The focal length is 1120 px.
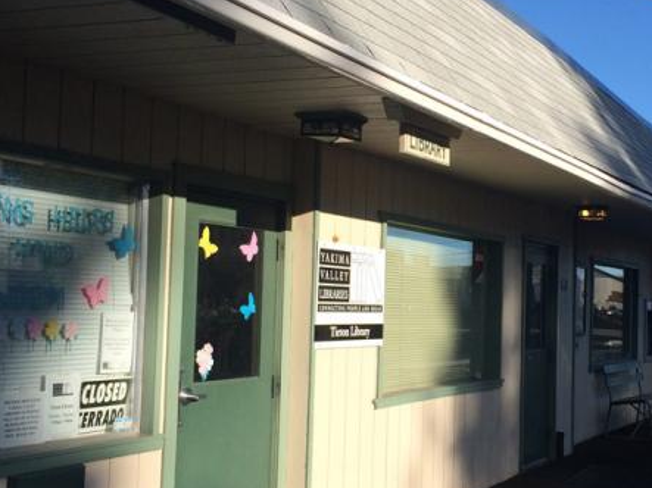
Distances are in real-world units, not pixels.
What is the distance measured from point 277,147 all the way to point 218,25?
2.49 m

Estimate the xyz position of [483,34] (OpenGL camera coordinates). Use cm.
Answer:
(122, 163, -860)

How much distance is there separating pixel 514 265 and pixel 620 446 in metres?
3.45

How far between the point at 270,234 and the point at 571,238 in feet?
19.5

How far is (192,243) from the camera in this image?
6241 millimetres

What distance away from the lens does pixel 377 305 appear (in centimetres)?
786

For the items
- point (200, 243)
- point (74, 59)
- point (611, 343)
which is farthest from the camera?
point (611, 343)

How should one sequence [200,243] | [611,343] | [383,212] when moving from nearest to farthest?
[200,243] → [383,212] → [611,343]

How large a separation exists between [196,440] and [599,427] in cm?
822

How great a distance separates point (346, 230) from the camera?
7535 mm

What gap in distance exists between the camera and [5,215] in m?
5.19

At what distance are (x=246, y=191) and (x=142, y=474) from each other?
1736 millimetres

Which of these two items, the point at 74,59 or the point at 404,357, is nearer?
the point at 74,59

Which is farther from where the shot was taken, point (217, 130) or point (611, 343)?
point (611, 343)

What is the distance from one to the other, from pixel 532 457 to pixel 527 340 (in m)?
1.19

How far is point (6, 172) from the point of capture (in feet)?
17.0

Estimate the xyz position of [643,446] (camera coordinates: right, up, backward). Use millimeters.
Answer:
(3669, -2347, -12684)

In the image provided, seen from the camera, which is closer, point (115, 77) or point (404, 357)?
point (115, 77)

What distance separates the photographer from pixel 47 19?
14.8ft

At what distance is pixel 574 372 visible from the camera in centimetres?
1228

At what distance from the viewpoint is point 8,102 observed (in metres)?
5.09

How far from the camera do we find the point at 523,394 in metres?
10.8

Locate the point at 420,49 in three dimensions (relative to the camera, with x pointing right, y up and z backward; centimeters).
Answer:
(54, 111, -636)
